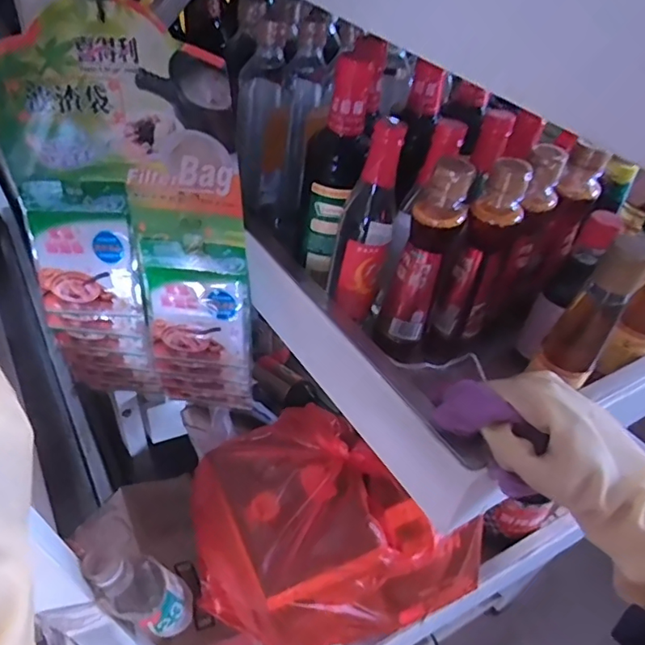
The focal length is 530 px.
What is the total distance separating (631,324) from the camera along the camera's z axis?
530mm

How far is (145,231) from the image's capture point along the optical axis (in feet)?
2.135

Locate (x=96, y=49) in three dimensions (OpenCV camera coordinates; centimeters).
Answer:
(-23.0, -27.2, 56.6)

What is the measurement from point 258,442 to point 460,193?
0.356 metres

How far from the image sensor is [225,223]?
2.066 ft

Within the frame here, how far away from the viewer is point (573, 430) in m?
0.389

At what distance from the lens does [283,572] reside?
1.682 feet

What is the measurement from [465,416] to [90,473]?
2.779 feet

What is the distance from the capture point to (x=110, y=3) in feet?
1.786

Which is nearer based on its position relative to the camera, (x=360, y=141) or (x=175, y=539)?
(x=360, y=141)

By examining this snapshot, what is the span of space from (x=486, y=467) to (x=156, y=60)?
0.497 metres

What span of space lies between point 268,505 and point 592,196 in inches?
18.36

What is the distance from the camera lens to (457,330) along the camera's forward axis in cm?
56.0

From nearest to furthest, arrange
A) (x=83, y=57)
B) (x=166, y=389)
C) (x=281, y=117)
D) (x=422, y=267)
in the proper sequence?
(x=422, y=267)
(x=83, y=57)
(x=281, y=117)
(x=166, y=389)

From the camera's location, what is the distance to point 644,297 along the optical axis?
554mm

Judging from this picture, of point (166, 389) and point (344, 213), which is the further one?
point (166, 389)

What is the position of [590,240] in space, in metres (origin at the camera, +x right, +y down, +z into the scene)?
(0.239, -0.070, 0.507)

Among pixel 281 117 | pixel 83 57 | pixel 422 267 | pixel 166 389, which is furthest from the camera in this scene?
pixel 166 389

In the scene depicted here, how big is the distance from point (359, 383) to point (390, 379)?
42 mm

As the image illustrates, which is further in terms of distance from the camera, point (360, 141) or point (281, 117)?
point (281, 117)

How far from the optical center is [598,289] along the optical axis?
442mm

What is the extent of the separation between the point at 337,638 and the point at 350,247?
1.544 feet

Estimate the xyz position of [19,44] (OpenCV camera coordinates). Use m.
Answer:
(-0.304, -0.274, 0.554)
